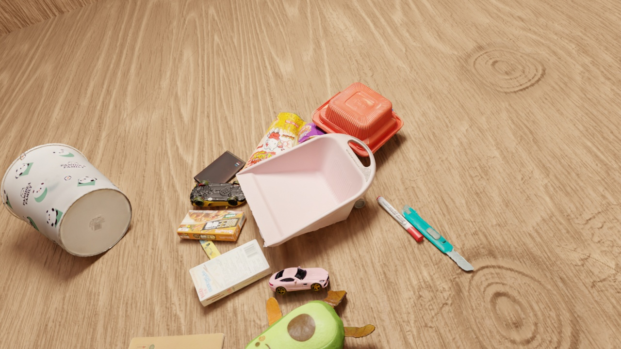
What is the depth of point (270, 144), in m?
1.145
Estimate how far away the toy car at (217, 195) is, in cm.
112.0
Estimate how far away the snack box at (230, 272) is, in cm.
94.4
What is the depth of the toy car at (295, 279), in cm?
88.4
